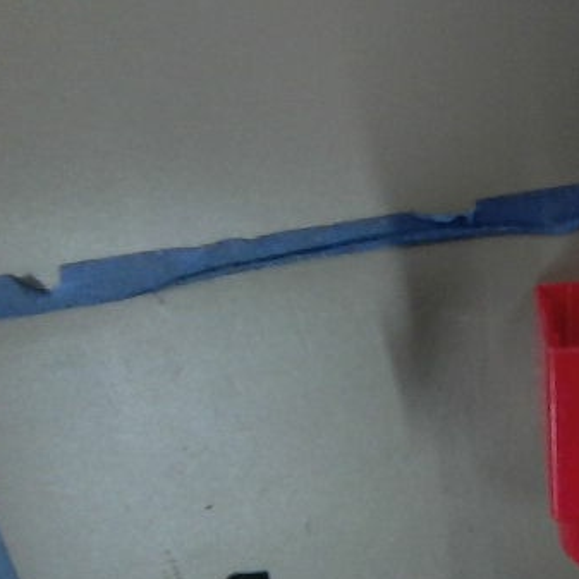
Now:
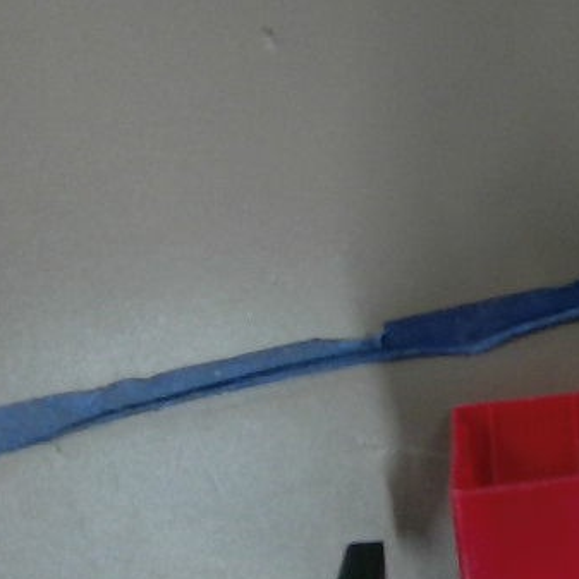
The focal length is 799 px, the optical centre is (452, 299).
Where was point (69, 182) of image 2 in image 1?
[192, 45]
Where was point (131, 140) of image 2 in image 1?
[255, 7]
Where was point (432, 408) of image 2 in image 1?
[512, 283]
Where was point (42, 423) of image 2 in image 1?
[148, 275]
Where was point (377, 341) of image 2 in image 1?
[468, 217]
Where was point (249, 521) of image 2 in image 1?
[334, 379]
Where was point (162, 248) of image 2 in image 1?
[275, 114]
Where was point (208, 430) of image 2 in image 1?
[303, 291]
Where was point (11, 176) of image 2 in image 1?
[137, 35]
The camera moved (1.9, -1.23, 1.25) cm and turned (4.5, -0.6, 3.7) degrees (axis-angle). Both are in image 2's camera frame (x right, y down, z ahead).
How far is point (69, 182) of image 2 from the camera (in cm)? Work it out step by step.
In image 1: (192, 45)
Lens distortion: small
Corrected for the turn = (192, 45) rotated by (-4.5, 0.6, -3.7) degrees = (193, 130)
Shift in x = 193 - 69 = 124 px
Pixels from centre = 193 - 452 = -259 px
Depth = (focal length × move right - pixels from centre × move ahead) / shift = (799 × 1.9 - (-259) × 1.25) / 124 = (1518.1 - (-323.75)) / 124 = 1841.85 / 124 = 14.9 cm
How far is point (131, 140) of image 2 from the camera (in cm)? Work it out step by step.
In image 1: (255, 7)
Lens distortion: small
Corrected for the turn = (255, 7) rotated by (-4.5, 0.6, -3.7) degrees = (253, 89)
Shift in x = 253 - 131 = 122 px
Pixels from centre = 253 - 452 = -199 px
Depth = (focal length × move right - pixels from centre × move ahead) / shift = (799 × 1.9 - (-199) × 1.25) / 122 = (1518.1 - (-248.75)) / 122 = 1766.85 / 122 = 14.5 cm
